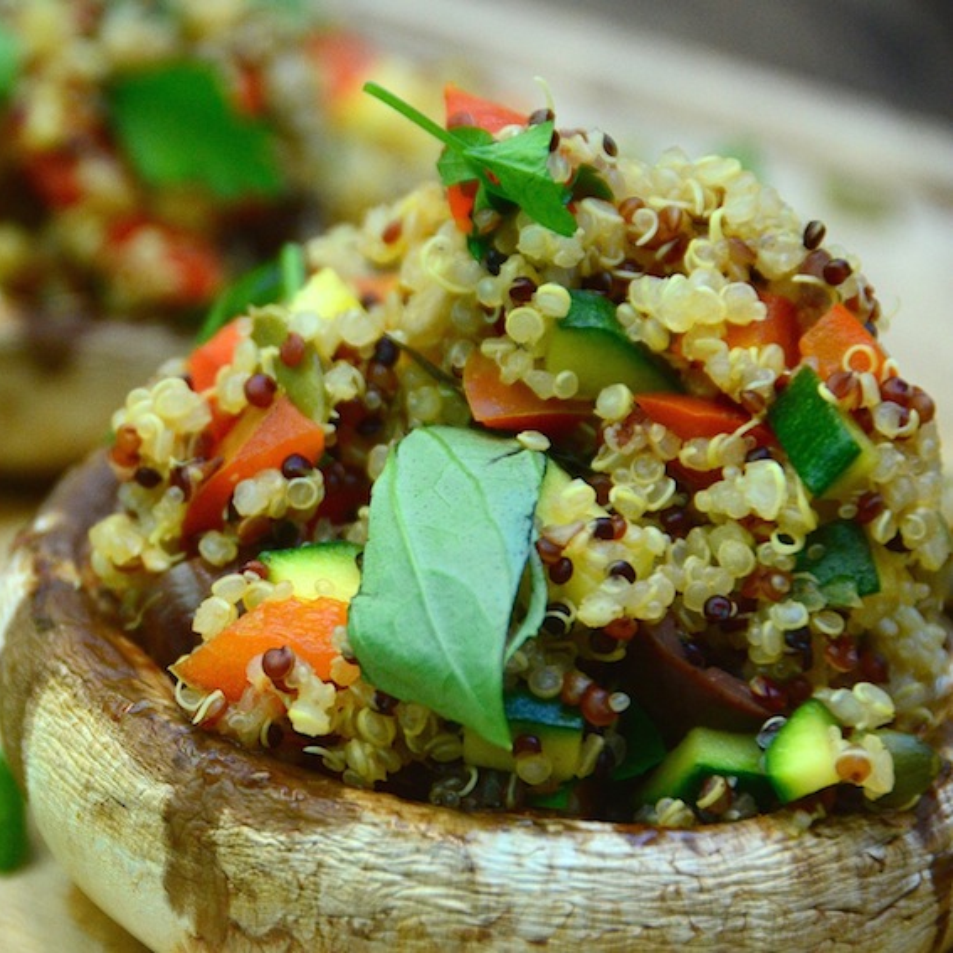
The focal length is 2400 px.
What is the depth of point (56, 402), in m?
0.34
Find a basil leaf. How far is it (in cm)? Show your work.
Position in the image: (446, 572)
Edges: (432, 710), (463, 431)
Size in pixels = sqrt((463 - 432)**2 + (710 - 431)**2) = 281 px
Physical size ~ 2.6 cm
Depth = focal length * physical size / size in pixels = 2400 * 2.6 / 281 = 22.2 cm
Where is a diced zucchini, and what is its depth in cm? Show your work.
Position in the image: (819, 437)
Edges: (787, 387), (851, 484)
Size in pixels = sqrt((851 - 787)**2 + (484 - 387)**2) = 116 px
Physical size ~ 1.1 cm
Depth = focal length * physical size / size in pixels = 2400 * 1.1 / 116 = 22.8 cm
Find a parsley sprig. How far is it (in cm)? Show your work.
Position in the image: (496, 165)
Edges: (363, 86), (575, 217)
Size in pixels = sqrt((575 - 363)**2 + (217 - 86)**2) = 249 px
Physical size ~ 2.3 cm
Depth = focal length * physical size / size in pixels = 2400 * 2.3 / 249 = 22.2 cm
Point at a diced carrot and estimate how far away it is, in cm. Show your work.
Position in the image: (263, 637)
Edges: (179, 676), (347, 610)
Size in pixels = sqrt((347 - 179)**2 + (676 - 610)**2) = 180 px
Physical size ~ 1.7 cm
Depth = focal length * physical size / size in pixels = 2400 * 1.7 / 180 = 22.7 cm
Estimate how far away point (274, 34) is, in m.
0.36
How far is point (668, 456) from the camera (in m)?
0.22
